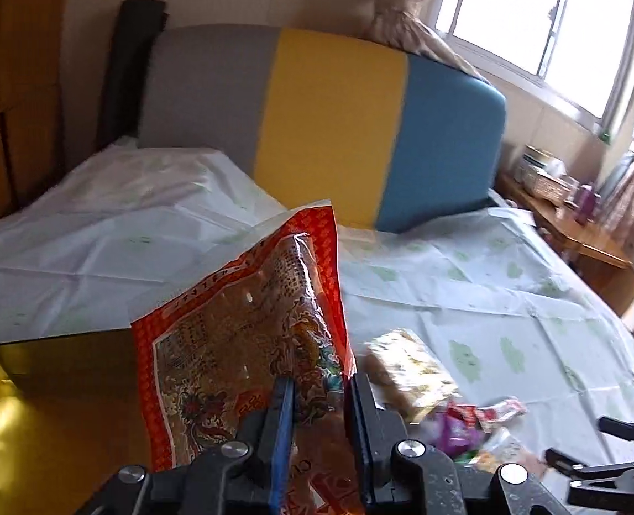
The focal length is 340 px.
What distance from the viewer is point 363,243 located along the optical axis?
0.922 meters

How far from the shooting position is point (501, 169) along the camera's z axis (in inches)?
50.28

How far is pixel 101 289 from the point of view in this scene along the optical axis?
1.219 feet

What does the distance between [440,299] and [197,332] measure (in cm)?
41.3

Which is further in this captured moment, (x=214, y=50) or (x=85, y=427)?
(x=214, y=50)

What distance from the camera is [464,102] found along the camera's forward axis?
2.918 feet

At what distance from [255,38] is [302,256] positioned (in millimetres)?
908

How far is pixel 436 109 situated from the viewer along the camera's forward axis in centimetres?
89.1

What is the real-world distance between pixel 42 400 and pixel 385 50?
1.058 m

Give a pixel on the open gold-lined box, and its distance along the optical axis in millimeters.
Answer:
(46, 404), 233 millimeters

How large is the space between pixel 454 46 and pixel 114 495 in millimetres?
1422

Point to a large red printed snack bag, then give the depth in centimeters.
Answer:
(239,337), 14.5 centimeters

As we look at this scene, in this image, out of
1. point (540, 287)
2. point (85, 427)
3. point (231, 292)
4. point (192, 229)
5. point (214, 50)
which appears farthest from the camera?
point (214, 50)

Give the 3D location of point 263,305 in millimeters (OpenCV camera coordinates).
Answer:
(-23, 21, 145)

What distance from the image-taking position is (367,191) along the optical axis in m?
0.976

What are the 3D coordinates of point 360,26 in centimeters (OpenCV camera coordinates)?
(14.4, -79.7, 96.0)

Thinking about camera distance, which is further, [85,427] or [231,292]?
[85,427]

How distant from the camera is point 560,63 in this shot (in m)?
1.057

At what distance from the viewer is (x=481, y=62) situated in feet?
3.470
